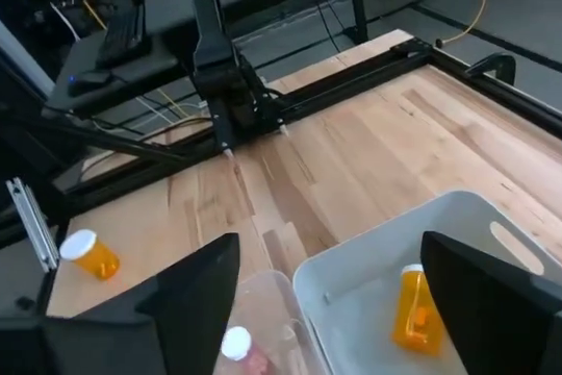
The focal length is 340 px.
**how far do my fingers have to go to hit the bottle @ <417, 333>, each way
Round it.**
Right: 9 cm, then down: 17 cm, then forward: 14 cm.

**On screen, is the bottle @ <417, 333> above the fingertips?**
No.

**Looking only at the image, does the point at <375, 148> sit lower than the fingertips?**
No.

